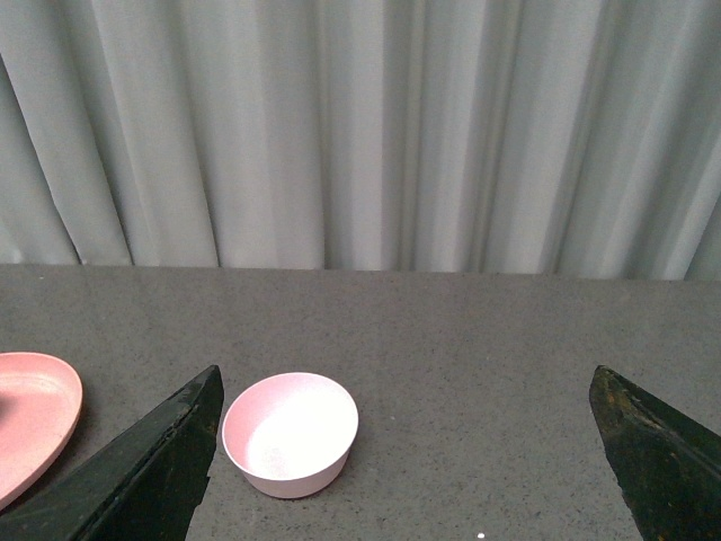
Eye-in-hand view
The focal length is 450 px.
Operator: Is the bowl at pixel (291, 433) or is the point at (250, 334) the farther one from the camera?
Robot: The point at (250, 334).
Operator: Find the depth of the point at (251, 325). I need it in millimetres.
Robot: 600 millimetres.
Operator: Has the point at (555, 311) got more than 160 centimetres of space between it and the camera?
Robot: No.
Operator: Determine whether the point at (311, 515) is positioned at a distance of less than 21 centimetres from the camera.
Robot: No.
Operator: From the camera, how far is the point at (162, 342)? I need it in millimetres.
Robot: 568 millimetres.
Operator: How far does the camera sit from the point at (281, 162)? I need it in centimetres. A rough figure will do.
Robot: 64 centimetres.
